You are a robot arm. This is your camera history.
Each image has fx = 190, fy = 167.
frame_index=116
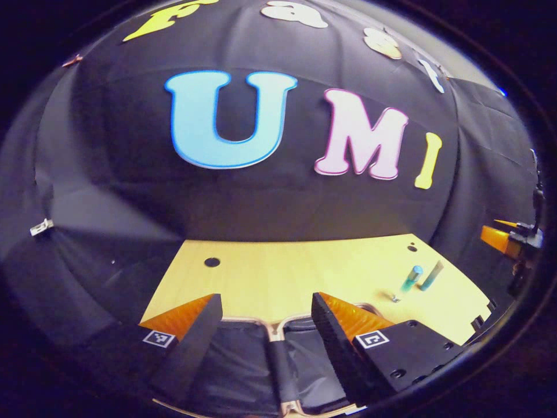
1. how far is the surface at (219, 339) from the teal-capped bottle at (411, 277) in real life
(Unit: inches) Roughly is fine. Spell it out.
twenty inches
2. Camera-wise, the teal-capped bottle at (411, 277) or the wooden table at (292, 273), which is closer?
the teal-capped bottle
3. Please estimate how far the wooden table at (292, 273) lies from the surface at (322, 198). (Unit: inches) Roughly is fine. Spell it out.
eleven inches
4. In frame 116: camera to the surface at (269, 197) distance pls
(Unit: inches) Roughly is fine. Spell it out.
twenty-two inches
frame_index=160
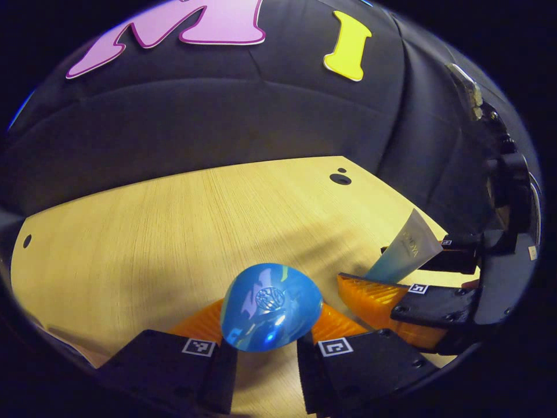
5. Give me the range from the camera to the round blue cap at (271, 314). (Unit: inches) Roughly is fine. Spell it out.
three inches
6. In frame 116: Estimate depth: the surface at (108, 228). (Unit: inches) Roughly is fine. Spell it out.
seventeen inches
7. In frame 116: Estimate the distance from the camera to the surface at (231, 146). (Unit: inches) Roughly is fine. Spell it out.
eighteen inches
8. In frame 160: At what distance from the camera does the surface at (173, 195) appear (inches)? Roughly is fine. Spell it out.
twelve inches
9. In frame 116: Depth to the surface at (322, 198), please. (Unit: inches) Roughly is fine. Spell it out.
twenty-four inches
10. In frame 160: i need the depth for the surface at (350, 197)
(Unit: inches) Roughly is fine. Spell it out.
fifteen inches
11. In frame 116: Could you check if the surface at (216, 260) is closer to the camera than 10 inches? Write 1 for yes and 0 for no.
0
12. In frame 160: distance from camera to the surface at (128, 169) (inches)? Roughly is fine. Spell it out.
eleven inches
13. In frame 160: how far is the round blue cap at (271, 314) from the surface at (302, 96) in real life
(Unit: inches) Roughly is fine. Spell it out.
seventeen inches
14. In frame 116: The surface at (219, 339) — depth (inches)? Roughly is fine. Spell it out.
eleven inches
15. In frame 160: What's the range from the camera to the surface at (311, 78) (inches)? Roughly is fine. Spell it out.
twelve inches
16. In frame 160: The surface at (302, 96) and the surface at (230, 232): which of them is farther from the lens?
the surface at (302, 96)
